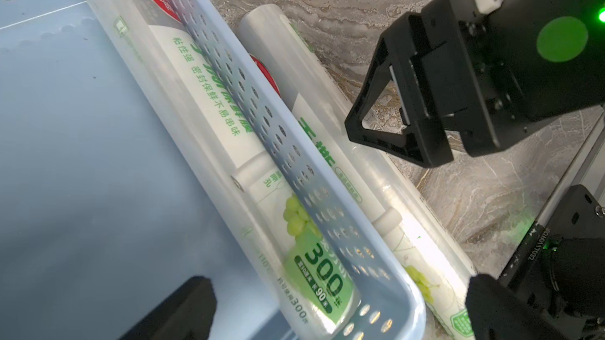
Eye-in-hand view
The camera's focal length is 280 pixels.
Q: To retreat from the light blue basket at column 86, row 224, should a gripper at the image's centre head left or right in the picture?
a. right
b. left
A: a
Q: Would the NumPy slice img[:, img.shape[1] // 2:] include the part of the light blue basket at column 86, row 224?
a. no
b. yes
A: a
